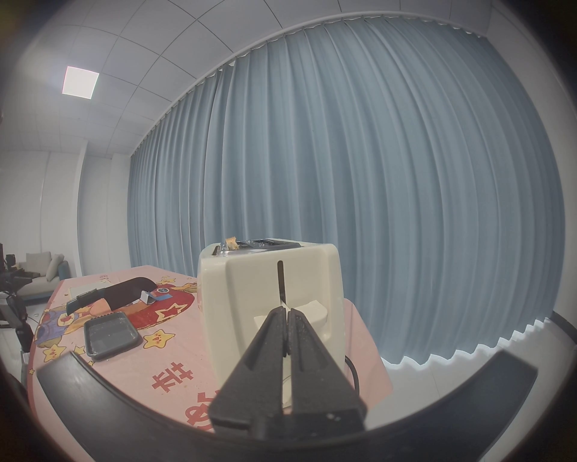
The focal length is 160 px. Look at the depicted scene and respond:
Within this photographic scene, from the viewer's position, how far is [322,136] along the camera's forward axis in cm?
82.3

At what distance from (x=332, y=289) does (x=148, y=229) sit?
275.5 cm

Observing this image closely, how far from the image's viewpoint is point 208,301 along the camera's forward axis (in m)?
0.092

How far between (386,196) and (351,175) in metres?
0.225

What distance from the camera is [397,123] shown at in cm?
65.5

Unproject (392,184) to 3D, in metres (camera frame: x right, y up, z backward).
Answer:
(0.551, 0.243, -0.710)

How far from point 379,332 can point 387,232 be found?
2.021 ft

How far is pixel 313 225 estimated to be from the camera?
0.890 m

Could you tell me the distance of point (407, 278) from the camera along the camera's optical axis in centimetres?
70.4

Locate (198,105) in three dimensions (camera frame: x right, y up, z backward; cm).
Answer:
(-100.1, 139.4, -129.4)

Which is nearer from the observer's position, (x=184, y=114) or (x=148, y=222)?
(x=184, y=114)

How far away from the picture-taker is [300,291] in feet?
0.392

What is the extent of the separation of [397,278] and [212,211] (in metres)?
1.345

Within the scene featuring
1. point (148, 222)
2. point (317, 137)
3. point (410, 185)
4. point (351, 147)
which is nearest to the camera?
point (410, 185)

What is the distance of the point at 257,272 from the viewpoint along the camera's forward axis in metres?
0.105

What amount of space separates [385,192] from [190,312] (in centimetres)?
94.3

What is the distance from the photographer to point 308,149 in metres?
0.890

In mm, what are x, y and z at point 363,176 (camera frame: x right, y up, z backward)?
(406, 290, -767)

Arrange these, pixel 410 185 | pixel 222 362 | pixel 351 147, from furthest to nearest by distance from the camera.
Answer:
pixel 351 147 > pixel 410 185 > pixel 222 362

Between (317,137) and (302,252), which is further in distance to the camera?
(317,137)

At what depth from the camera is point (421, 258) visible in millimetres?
677

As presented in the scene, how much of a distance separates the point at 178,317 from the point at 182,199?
1468 mm

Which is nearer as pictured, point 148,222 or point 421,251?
point 421,251
